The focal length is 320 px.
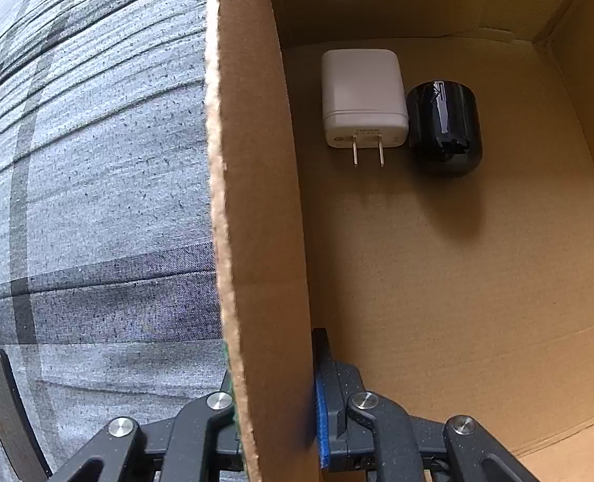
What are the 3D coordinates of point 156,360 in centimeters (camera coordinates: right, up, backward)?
(-8.5, -7.2, -17.1)

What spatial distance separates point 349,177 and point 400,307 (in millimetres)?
73

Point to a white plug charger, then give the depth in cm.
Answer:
[363,96], 14.4 cm

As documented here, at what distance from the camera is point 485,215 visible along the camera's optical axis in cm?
15.6

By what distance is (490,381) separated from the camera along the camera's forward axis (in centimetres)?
14.6

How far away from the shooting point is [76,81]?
20.6cm

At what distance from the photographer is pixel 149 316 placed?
0.175 metres

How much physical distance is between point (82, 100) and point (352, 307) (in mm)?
255

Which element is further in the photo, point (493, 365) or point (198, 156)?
point (198, 156)

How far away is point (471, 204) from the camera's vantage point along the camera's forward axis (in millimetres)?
157

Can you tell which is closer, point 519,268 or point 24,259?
point 519,268

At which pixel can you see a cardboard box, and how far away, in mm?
(253, 187), 71 mm

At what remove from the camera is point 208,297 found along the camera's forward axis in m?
0.172

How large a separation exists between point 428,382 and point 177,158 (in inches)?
7.68

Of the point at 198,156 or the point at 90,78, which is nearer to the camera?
the point at 198,156

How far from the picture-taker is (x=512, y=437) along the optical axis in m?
0.139

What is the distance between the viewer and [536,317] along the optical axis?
0.146 m

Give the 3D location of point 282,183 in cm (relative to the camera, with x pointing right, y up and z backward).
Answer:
(-0.4, 1.6, -8.7)

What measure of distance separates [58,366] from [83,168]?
0.150 m
